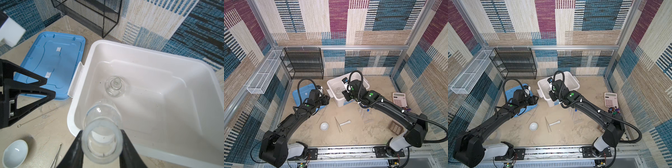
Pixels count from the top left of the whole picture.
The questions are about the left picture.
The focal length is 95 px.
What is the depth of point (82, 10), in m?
0.519
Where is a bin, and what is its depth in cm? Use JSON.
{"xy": [150, 53], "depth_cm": 25.5}
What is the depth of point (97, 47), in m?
0.266
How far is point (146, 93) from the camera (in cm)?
38.5
